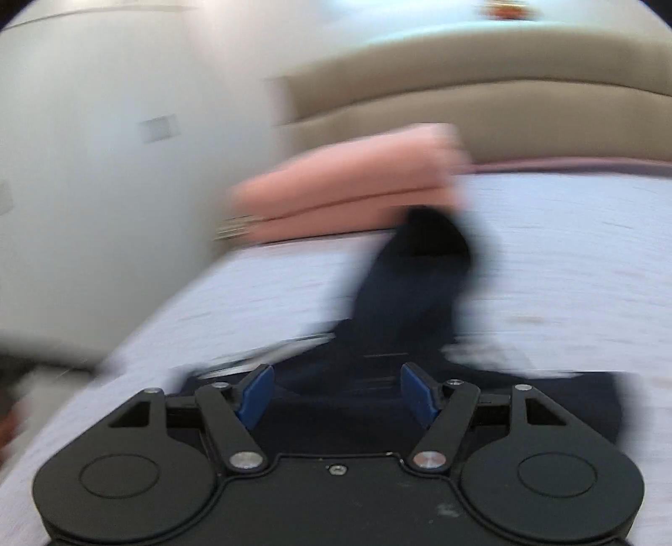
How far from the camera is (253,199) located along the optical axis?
0.815 meters

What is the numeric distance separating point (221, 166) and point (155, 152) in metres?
0.463

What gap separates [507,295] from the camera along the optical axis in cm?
38.3

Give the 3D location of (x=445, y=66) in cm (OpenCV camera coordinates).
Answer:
(39.5, -84.9, 89.4)

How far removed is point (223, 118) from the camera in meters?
1.558

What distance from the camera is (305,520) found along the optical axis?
41 millimetres

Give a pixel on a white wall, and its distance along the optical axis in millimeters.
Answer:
(105,147), 950 millimeters

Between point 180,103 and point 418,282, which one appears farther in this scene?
point 180,103

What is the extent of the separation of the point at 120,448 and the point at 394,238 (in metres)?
0.462

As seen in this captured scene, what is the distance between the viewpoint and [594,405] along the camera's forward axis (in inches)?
6.95

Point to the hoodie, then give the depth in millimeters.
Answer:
(402, 303), 393 millimeters

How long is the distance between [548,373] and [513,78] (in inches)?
43.57

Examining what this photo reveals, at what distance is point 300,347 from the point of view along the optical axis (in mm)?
381

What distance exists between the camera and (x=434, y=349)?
0.313m

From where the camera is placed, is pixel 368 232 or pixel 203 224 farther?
pixel 203 224

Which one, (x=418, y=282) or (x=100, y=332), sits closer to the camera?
(x=418, y=282)

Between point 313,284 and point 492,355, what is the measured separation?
0.349 m

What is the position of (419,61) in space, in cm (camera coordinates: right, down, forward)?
(30.3, -88.5, 92.4)

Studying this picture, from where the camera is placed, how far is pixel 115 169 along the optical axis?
1.030m
